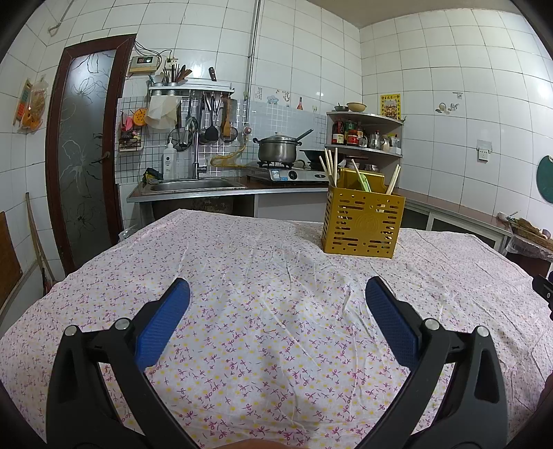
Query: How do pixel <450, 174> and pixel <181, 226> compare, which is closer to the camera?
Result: pixel <181, 226>
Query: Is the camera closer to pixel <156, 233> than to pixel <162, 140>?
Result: yep
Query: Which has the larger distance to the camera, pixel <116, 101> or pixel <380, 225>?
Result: pixel <116, 101>
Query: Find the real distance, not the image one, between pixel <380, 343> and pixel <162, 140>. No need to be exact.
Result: about 152 centimeters
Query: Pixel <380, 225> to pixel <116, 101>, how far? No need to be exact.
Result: about 161 centimeters
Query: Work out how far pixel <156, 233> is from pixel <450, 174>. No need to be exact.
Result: about 199 centimeters
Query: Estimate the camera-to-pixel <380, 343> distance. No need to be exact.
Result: about 19 centimeters
